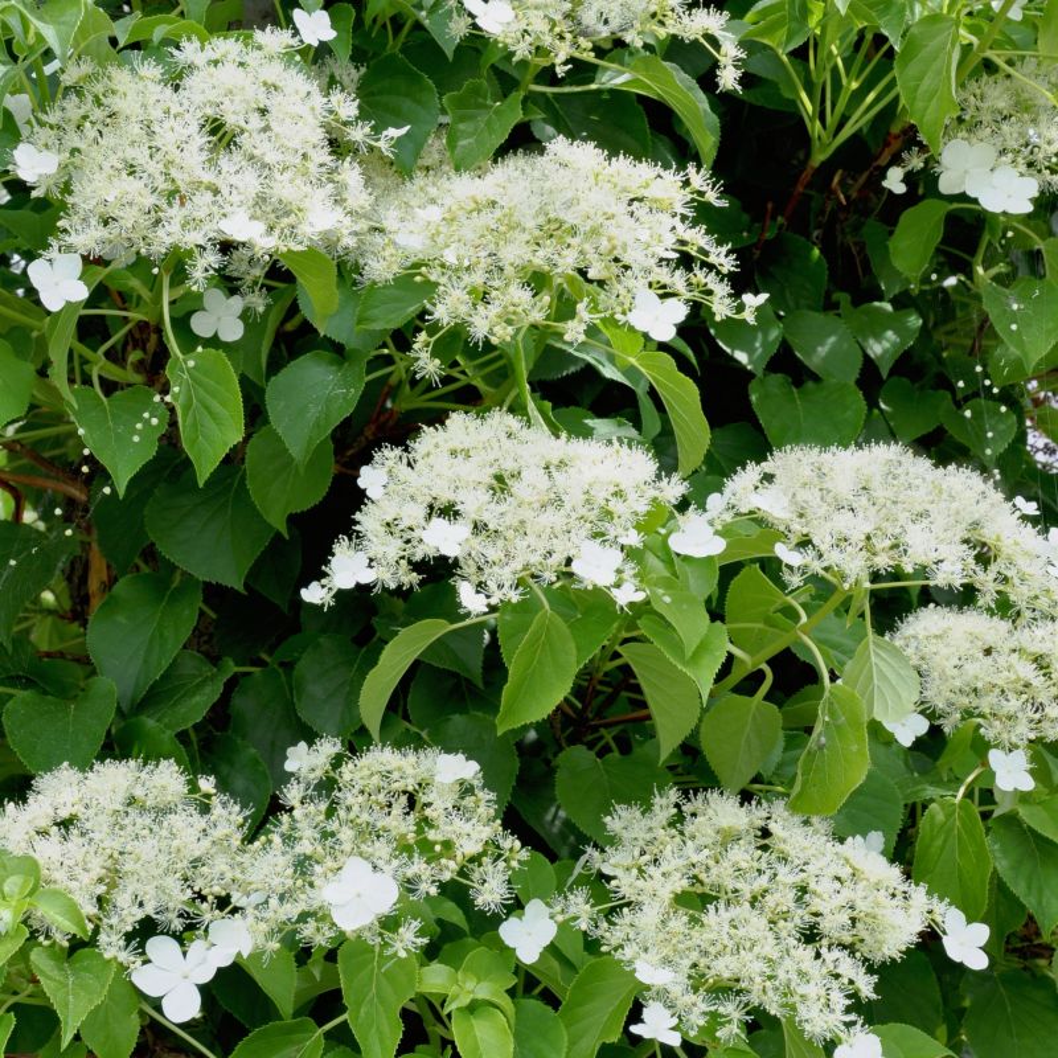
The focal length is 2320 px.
For this image, determine the depth of point (786, 254). (in millimetres) Tell me briefly.
It's about 1280 mm away.
What's the depth to the green leaf at (142, 630) (millimetres)? Tell me briefly.
1114 mm from the camera.
depth of the white four-petaled flower at (175, 976)
(in millimetres) Tell me briefly.
Around 921 mm.
Is point (218, 220) less than 500 mm from the camera? Write 1 for yes and 0 for no.
0
